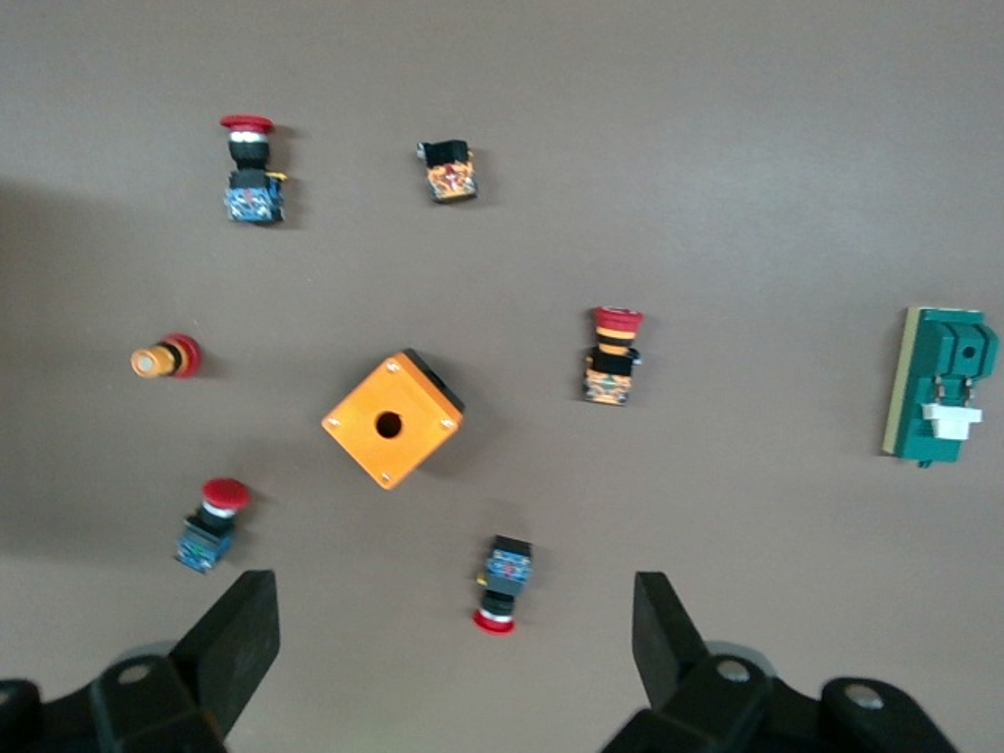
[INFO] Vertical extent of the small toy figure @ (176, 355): 0.048 metres
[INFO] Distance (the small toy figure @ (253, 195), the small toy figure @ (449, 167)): 0.153 metres
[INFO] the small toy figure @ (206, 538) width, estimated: 0.036 metres
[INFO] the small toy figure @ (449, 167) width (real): 0.035 metres
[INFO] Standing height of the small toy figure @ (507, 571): 0.029 metres
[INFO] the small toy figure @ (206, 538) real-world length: 0.082 metres
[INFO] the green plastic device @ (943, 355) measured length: 0.122 metres
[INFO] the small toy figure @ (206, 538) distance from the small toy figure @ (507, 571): 0.261 metres
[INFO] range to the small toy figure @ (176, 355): 0.496 metres
